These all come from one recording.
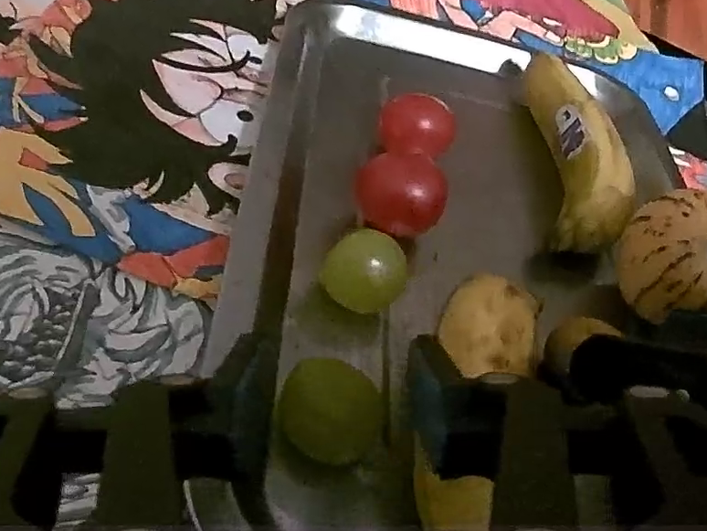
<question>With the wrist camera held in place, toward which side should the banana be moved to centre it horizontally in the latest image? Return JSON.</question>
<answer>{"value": "left"}</answer>
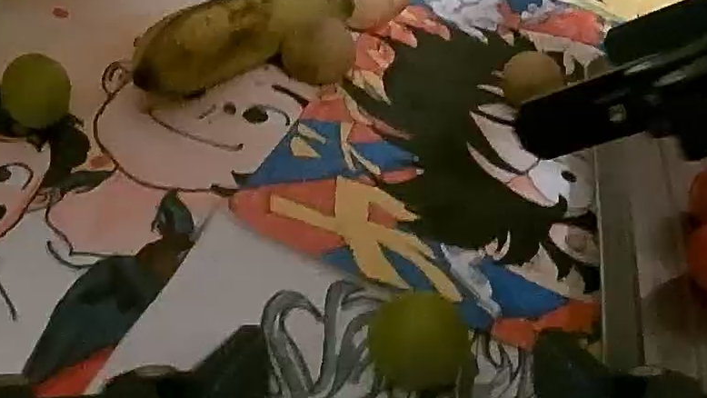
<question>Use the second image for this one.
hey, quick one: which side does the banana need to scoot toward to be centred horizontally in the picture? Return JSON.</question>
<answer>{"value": "right"}</answer>
